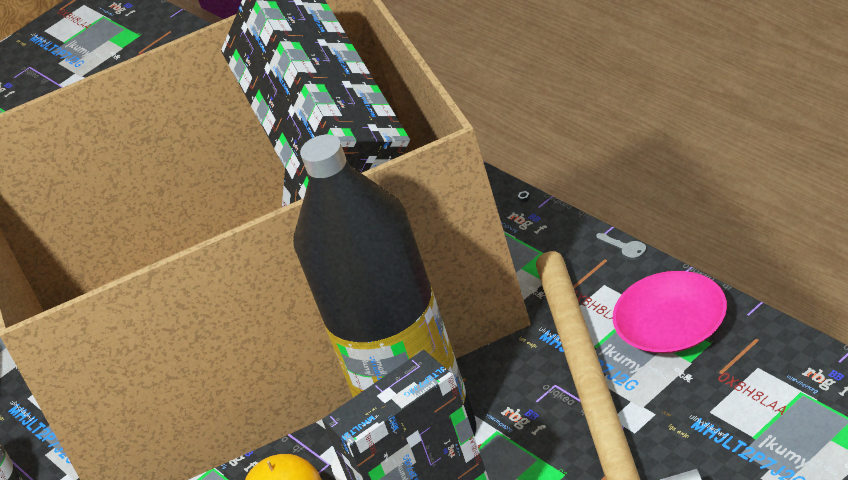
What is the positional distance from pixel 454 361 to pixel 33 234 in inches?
18.61

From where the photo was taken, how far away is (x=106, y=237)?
1727mm

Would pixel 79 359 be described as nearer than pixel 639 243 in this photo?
Yes

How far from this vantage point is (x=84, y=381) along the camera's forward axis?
1439mm

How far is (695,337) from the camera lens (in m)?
1.507

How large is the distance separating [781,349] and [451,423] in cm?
31.9

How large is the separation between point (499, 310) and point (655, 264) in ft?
0.489

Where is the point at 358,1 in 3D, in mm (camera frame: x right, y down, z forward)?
(-61, -220, 1678)

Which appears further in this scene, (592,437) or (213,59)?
(213,59)

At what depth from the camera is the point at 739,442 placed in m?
1.417

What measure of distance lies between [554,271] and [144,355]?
1.204ft

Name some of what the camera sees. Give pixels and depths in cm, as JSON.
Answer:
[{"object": "box", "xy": [309, 84], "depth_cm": 148.4}, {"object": "bowl", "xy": [669, 311], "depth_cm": 153.8}]

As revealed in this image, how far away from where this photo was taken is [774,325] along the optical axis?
1501mm

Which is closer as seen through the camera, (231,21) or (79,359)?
(79,359)

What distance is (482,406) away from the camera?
59.63 inches

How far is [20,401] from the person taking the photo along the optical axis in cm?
166.4

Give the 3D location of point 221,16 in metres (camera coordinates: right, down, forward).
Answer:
(-0.397, -0.438, 3.558)

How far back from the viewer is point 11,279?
158.7 cm
